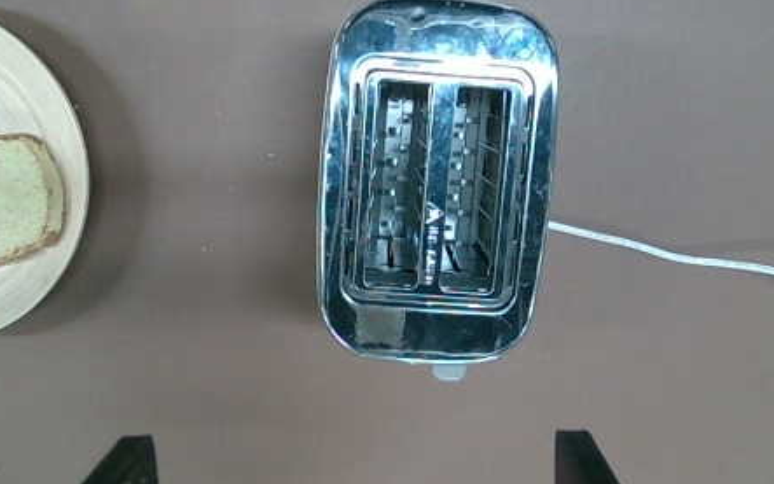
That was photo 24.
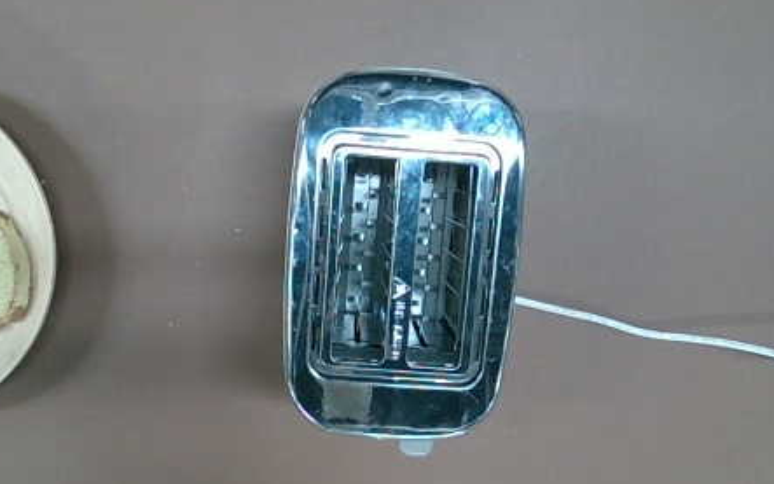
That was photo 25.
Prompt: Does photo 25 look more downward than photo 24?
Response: no

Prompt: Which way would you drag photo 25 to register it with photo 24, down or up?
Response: up

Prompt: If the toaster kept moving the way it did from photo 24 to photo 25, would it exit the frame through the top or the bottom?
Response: the bottom

